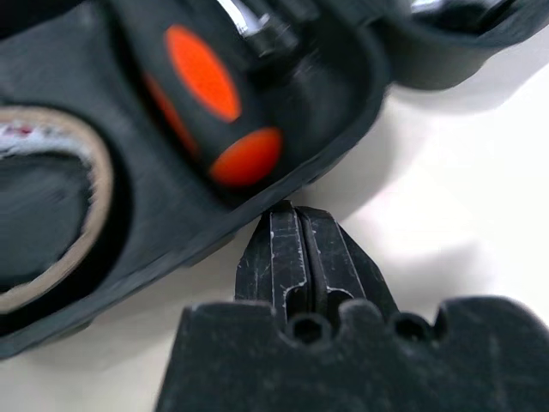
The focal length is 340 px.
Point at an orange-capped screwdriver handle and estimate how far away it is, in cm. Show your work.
Pixel: (245, 159)
Edges: (159, 107), (228, 63)
Size in pixels = sqrt((228 - 159)^2 + (107 - 63)^2) = 82 px
Physical size: about 2.5 cm
Depth = focal length * physical size / size in pixels = 340 * 2.5 / 82 = 10.4 cm
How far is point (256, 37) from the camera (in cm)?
11.0
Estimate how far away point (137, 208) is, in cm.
10.0
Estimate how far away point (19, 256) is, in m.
0.10
